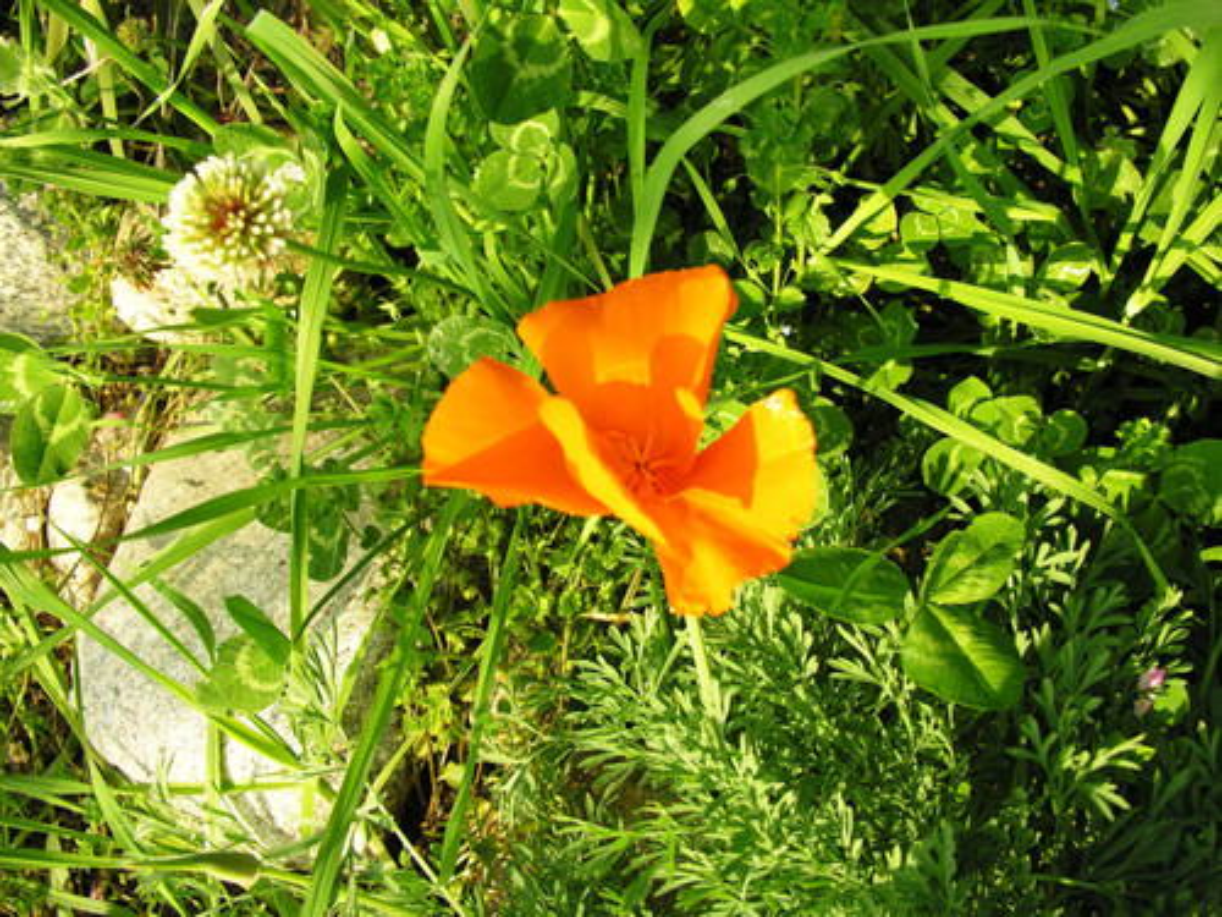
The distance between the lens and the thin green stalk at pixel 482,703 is 9 inches.
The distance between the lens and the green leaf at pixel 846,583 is 8 inches.
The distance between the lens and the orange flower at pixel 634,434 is 8 inches.
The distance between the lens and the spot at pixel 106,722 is 12 inches.
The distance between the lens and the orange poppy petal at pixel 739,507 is 8 inches.
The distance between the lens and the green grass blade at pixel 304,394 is 8 inches.
